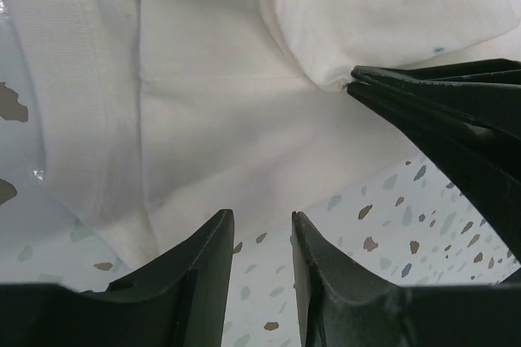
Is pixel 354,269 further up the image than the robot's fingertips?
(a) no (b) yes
a

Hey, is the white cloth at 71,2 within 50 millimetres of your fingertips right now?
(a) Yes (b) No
b

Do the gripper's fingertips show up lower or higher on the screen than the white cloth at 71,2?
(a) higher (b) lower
b

